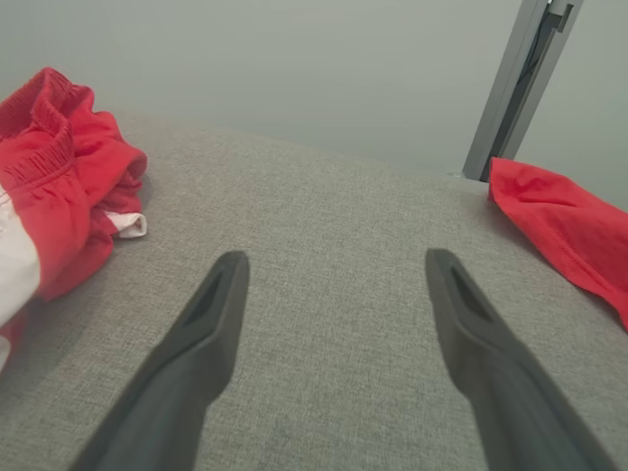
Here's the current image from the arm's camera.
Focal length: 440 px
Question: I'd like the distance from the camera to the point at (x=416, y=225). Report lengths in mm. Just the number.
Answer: 308

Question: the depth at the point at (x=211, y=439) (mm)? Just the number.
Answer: 172

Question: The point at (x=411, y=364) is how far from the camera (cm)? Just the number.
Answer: 20.7

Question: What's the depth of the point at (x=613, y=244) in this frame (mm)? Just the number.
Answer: 261

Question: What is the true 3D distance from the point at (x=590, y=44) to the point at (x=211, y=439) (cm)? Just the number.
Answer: 63.4

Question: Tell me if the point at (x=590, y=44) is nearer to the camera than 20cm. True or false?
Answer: false

